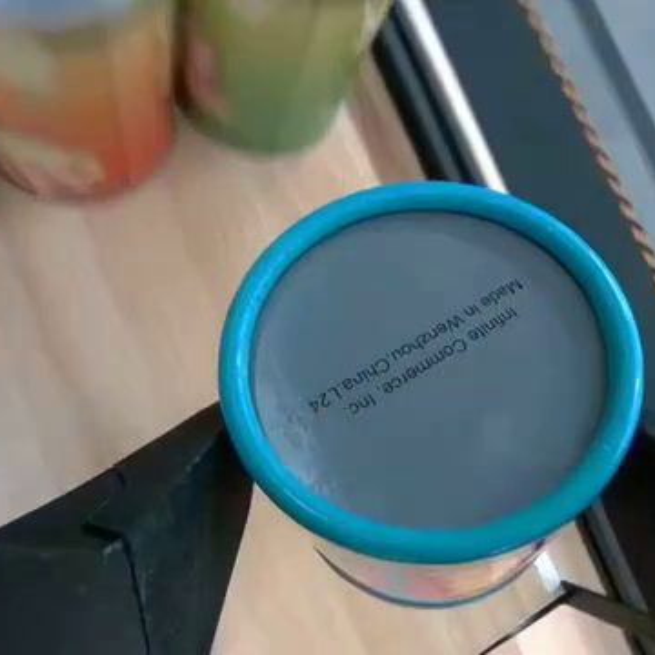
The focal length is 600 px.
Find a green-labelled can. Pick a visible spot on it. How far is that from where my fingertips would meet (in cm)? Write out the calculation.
Where the fingertips would meet: at (438, 428), depth: about 10.9 cm
Green-labelled can: at (273, 51), depth: about 17.1 cm
Forward = object depth - fingertip depth = 17.1 - 10.9 = 6.2 cm
Right of the fingertips: about -4.2 cm
Down from the fingertips: about -9.8 cm
Total distance = sqrt(forward^2 + right^2 + down^2) = sqrt(6.2^2 + (-4.2)^2 + (-9.8)^2) = 12.3 cm
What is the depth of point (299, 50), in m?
0.171
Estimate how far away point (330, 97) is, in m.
0.209
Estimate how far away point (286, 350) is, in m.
0.089
